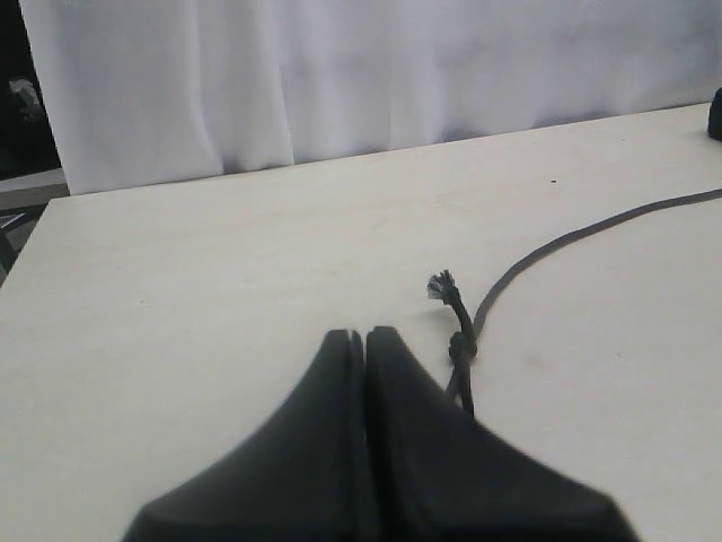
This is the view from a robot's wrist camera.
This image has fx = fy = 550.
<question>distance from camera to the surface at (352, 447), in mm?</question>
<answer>Roughly 75 mm.</answer>
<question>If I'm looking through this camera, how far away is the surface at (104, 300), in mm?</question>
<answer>Estimated at 467 mm.</answer>
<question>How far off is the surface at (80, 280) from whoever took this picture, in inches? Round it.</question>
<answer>Somewhere near 19 in.</answer>
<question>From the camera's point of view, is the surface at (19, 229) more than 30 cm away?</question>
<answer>yes</answer>
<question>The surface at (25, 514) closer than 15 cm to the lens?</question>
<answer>no</answer>
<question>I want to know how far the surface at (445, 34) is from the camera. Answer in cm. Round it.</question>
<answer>It's 64 cm away.</answer>
